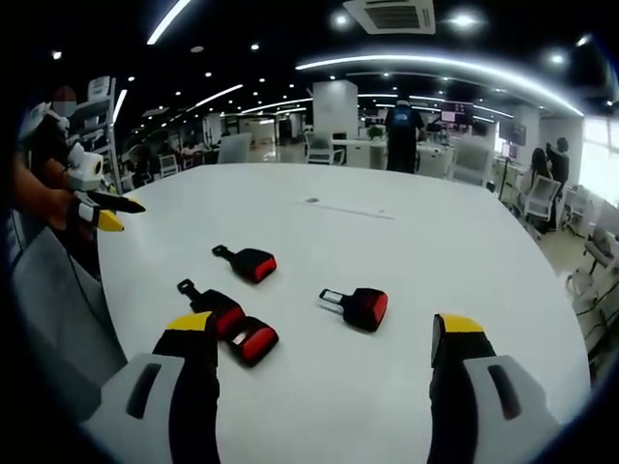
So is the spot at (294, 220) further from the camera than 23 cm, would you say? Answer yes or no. Yes.
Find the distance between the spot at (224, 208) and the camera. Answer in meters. I'd say 0.645 m.
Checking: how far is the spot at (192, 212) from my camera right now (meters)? About 0.636 m from the camera.
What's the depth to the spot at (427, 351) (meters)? 0.183 m from the camera.
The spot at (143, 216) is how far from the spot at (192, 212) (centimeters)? That's roughly 29.7 cm.
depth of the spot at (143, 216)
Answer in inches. The camera is 25.4 in from the spot at (143, 216).
